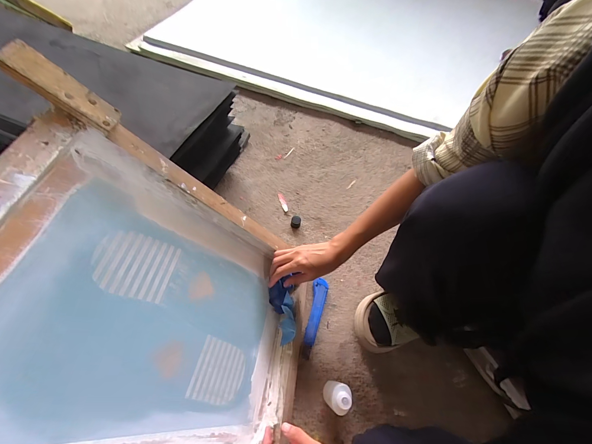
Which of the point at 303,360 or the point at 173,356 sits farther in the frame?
the point at 303,360

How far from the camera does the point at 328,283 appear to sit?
1.812 feet

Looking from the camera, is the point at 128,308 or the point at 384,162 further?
the point at 384,162

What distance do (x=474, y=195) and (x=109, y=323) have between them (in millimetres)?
386

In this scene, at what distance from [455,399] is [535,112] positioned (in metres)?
0.505

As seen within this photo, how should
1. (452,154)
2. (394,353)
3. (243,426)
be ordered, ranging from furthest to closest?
(394,353), (243,426), (452,154)

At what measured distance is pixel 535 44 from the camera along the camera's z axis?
18.6 cm

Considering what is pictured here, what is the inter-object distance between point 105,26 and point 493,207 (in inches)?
59.17

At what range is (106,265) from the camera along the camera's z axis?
28.2cm

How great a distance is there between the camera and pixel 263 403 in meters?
0.415

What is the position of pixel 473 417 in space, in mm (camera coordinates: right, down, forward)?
(323, 355, 452)

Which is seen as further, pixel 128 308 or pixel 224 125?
pixel 224 125

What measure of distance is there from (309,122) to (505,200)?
0.711 metres

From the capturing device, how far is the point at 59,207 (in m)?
0.257

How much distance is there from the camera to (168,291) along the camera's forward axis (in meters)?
0.329

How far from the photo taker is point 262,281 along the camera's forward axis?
1.524 feet

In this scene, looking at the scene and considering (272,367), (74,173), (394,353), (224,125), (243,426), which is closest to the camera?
(74,173)

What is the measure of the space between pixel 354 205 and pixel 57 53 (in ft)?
2.582

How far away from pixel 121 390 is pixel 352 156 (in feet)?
2.378

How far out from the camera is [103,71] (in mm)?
565

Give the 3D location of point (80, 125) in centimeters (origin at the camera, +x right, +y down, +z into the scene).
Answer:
(-22.0, -9.8, 25.4)

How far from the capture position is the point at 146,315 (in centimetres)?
30.3

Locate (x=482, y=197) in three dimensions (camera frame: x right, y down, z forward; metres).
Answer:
(0.156, -0.021, 0.209)
